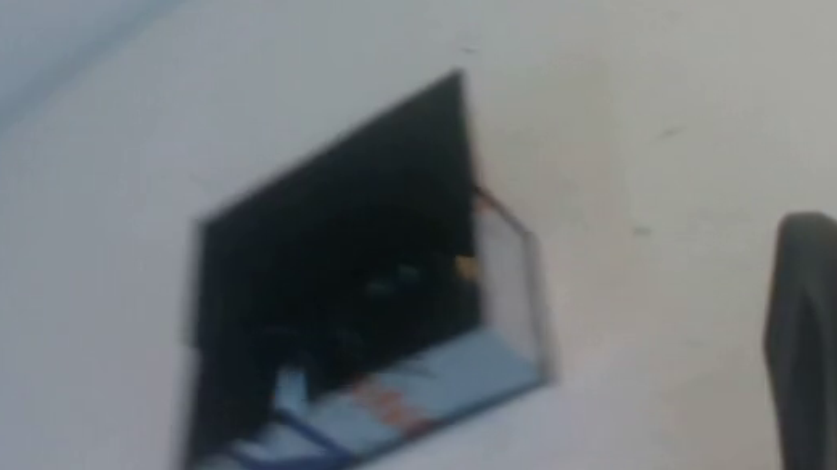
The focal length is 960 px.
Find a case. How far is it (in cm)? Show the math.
Position in the image: (329, 205)
Opposite edges: (197, 361), (516, 220)
Size in pixels = √((516 − 197)² + (361 − 220)²) = 349 px
True size ≈ 14.7 cm
Distance from the camera = focal length × true size ÷ size in pixels = 960 × 14.7 ÷ 349 = 40.4 cm
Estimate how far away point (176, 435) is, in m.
0.477
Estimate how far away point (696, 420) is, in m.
0.301
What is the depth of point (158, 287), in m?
0.580
